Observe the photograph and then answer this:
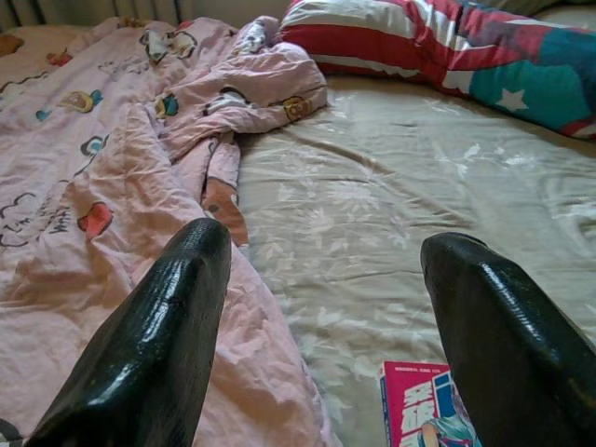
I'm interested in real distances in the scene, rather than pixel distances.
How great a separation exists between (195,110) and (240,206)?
23.5cm

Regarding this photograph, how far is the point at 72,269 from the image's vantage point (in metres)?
0.437

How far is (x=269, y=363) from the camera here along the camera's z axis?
35.0 cm

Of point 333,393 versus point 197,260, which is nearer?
point 197,260

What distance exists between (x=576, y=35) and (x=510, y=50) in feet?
0.399

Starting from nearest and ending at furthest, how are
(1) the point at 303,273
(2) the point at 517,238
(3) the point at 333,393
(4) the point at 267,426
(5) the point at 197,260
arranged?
(5) the point at 197,260 → (4) the point at 267,426 → (3) the point at 333,393 → (1) the point at 303,273 → (2) the point at 517,238

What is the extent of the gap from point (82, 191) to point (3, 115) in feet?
1.237

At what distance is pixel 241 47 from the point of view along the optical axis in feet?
2.946

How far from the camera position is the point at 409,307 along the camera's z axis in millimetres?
479

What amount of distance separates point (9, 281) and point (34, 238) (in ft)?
0.258

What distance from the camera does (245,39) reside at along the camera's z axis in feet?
3.003

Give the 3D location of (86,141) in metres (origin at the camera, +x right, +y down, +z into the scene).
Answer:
(-0.392, -0.157, 0.682)

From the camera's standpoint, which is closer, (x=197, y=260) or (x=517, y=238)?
(x=197, y=260)

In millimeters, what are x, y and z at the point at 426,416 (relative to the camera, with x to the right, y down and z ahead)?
(122, 185, 367)

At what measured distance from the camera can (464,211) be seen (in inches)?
25.07

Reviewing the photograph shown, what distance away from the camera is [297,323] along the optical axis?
44.8cm

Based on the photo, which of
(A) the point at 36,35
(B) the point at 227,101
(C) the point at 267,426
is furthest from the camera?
(A) the point at 36,35

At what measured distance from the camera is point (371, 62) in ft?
3.170

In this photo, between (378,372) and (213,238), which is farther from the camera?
(378,372)

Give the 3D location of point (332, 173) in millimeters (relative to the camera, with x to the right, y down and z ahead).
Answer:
(59, -97, 692)

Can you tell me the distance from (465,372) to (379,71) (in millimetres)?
1013

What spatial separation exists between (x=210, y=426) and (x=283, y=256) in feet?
0.829

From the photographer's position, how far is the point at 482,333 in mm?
72
